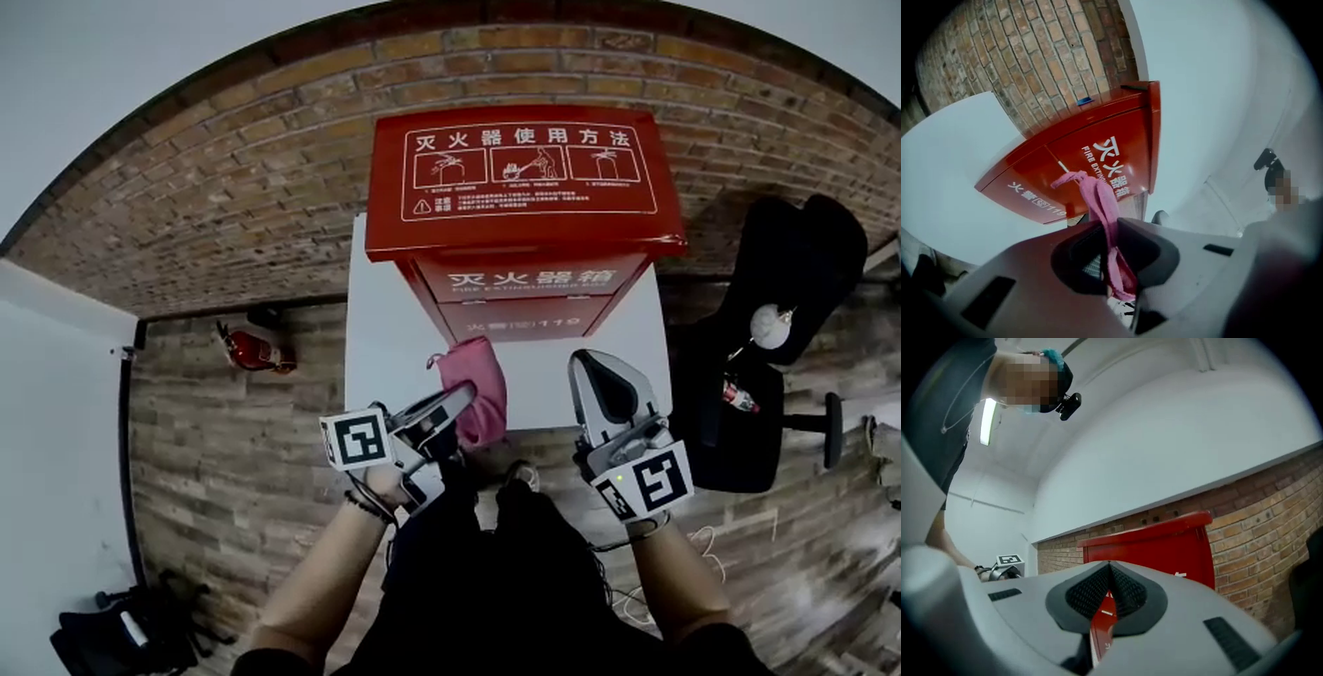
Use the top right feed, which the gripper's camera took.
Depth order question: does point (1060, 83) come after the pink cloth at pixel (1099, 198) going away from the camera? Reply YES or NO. YES
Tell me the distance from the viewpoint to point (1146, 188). 34.3 cm, roughly.
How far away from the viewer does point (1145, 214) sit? Somewhere near 169.7 cm.
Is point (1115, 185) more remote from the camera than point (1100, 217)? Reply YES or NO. YES
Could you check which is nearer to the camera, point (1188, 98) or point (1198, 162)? Pretty sure it's point (1188, 98).
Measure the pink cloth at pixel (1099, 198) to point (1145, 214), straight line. About 190.2 cm.
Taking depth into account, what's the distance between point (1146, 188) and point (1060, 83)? The distance is about 59.4 cm.
